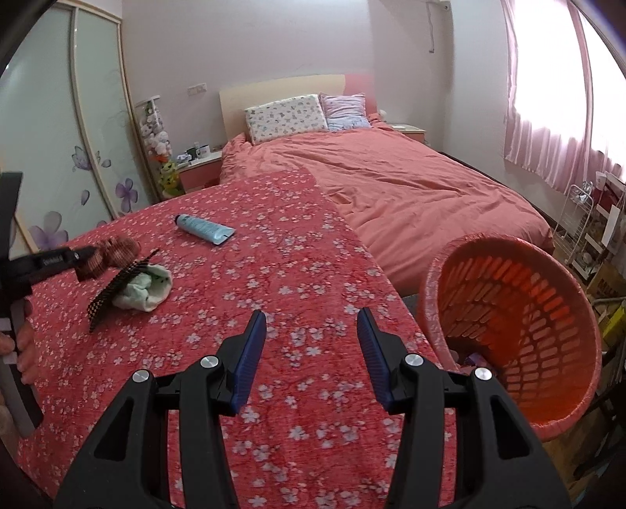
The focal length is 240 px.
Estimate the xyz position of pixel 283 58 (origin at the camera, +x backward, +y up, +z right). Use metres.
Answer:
(-1.606, 1.753, -0.263)

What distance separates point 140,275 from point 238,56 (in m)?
2.219

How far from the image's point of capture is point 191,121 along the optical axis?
1727 mm

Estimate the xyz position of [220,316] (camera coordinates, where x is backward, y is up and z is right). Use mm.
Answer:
(-201, -54, -82)

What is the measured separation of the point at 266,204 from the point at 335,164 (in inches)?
38.33

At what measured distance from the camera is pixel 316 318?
0.632ft

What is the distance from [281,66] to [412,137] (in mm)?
1407

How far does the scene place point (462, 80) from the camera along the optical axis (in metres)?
1.778

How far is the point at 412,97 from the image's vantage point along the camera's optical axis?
2.086 meters

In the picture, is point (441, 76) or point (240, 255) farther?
point (441, 76)

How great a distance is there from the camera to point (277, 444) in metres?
0.115

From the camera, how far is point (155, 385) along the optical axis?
0.060 meters

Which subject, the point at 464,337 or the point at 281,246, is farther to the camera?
the point at 464,337

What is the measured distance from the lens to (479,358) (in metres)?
0.339

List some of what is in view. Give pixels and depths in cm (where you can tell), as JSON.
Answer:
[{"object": "cover", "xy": [287, 274], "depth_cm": 23.7}, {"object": "crumpled white-green wad", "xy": [147, 290], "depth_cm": 20.6}, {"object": "orange trash basket", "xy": [520, 313]}, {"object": "salmon duvet", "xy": [411, 184], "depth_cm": 96.4}, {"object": "wire rack", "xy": [579, 227]}, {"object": "cloth", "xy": [117, 251]}]

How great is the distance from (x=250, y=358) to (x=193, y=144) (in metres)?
2.316

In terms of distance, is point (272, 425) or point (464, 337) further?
point (464, 337)

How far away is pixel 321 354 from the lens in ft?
0.548
